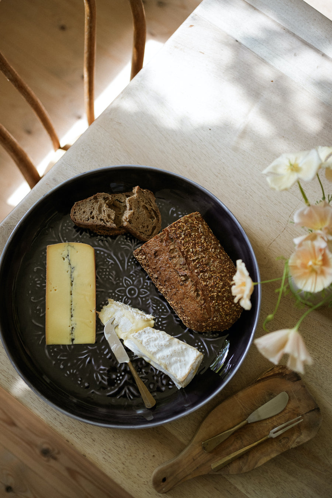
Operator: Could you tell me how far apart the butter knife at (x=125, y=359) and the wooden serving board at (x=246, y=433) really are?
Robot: 21cm
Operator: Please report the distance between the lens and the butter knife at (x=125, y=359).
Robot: 68cm
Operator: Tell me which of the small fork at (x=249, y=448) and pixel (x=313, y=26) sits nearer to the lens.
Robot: the small fork at (x=249, y=448)
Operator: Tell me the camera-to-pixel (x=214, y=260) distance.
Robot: 69cm
